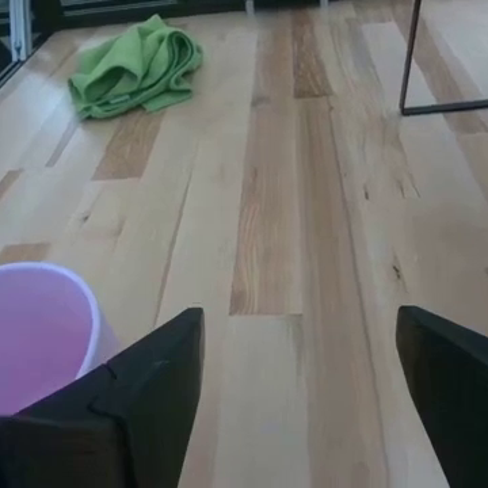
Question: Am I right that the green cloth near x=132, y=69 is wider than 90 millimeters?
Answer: Yes.

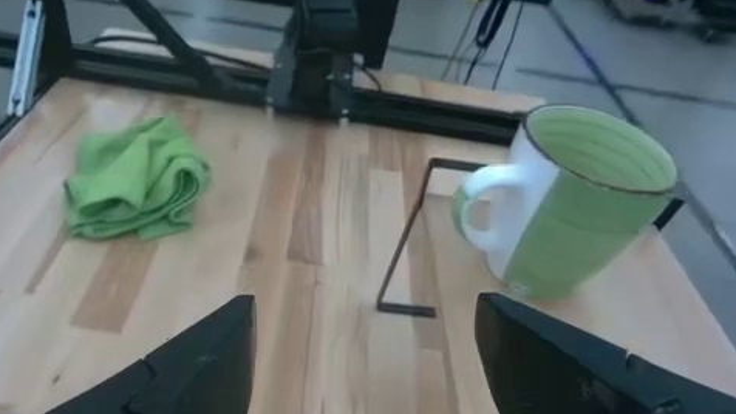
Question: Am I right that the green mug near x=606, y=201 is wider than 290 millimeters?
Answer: No.

